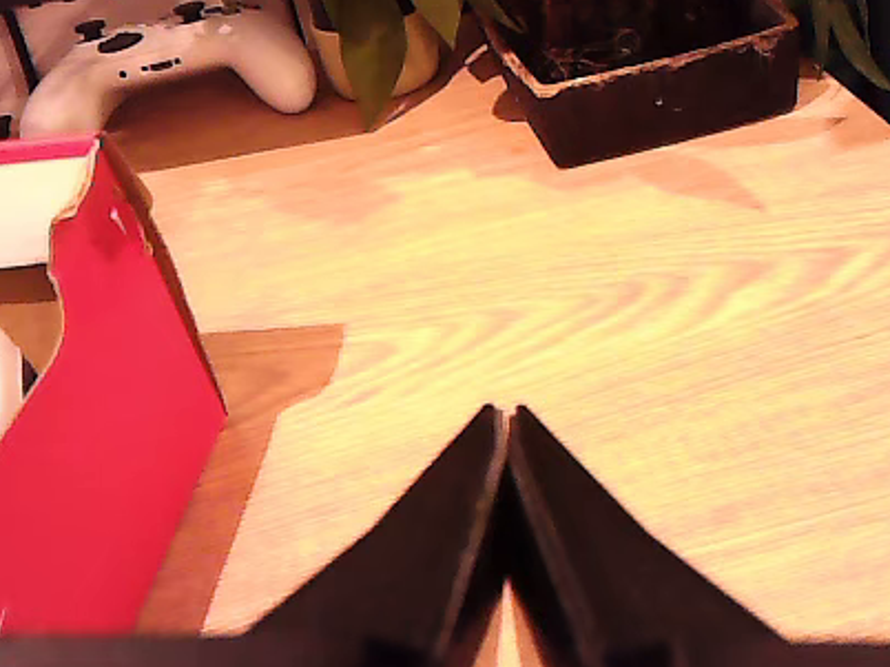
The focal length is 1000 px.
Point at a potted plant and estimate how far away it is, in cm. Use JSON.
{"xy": [632, 34], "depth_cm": 50.3}
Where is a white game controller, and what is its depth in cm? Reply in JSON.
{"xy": [74, 100], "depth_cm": 53.9}
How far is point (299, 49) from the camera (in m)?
0.550
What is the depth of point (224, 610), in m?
0.280
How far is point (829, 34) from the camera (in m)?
0.471
